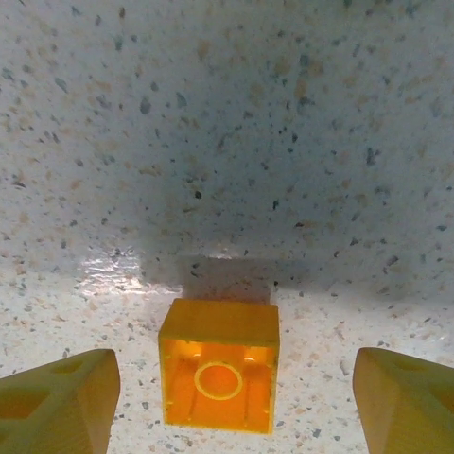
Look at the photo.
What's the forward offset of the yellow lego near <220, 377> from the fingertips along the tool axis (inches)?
0.3 inches in the pointing direction.
